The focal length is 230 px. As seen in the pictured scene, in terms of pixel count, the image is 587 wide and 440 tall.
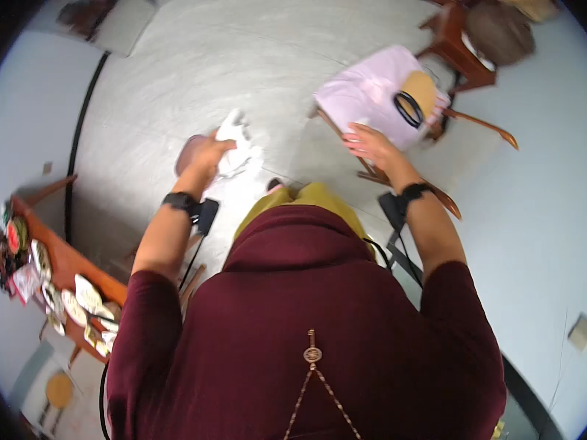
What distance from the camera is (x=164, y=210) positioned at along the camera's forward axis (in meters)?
0.343

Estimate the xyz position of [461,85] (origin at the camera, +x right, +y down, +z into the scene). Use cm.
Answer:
(106.7, -89.6, 95.2)

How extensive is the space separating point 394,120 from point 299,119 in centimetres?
57.9

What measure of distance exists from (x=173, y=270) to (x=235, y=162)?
0.276 m

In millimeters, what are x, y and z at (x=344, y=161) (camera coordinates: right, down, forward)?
(301, -347, 1283)

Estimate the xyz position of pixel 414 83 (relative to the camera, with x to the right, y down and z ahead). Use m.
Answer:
(0.440, -0.517, 0.635)

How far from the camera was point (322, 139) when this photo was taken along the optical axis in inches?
48.16

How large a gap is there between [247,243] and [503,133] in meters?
0.948

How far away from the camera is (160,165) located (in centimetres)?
125.4

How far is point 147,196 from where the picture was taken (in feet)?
4.346

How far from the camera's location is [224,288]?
10.13 inches

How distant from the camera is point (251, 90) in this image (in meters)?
1.139

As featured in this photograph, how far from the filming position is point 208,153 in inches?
16.83

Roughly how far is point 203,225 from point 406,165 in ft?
1.332

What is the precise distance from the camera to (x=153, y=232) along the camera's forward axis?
0.317 metres

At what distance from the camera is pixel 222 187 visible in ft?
4.209
